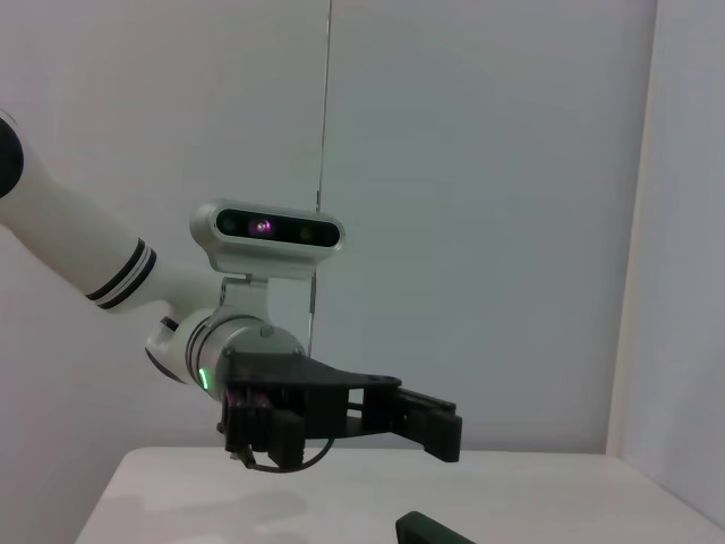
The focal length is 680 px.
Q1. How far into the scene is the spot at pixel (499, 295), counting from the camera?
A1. About 0.761 m

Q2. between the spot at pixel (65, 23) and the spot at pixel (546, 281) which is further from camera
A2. The spot at pixel (546, 281)

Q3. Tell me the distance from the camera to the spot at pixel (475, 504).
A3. About 0.648 m

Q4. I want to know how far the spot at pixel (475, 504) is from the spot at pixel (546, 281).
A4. About 0.260 m

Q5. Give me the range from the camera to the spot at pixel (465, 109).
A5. About 0.722 m

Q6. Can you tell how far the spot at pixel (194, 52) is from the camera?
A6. About 0.672 m

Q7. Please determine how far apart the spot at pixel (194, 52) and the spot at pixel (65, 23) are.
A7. About 0.120 m

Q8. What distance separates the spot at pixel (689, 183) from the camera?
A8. About 0.686 m

